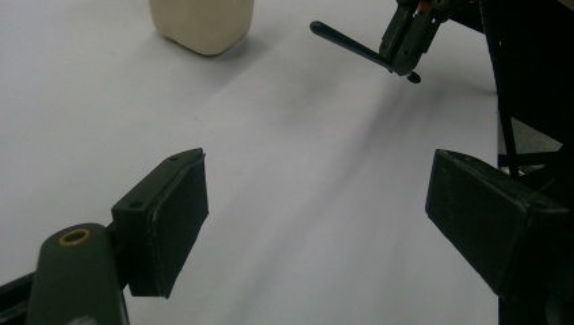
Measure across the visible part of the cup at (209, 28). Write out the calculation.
True size ≈ 9.1 cm
Edges: (156, 28), (249, 28)
Size in the image = 249 - 156 = 93 px
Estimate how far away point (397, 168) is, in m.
0.254
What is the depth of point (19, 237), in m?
0.161
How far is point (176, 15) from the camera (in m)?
0.258
